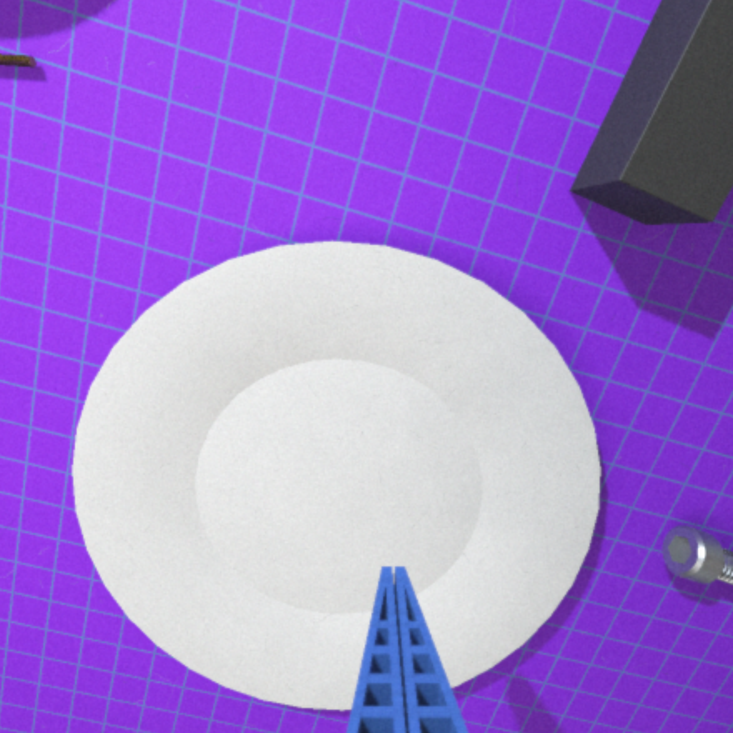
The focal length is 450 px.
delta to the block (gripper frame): Right 4 inches / up 6 inches / forward 2 inches.
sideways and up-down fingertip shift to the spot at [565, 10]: Right 3 inches / up 7 inches.
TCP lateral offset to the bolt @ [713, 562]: Right 6 inches.
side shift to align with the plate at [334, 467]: Left 1 inch.
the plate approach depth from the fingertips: 3 inches.
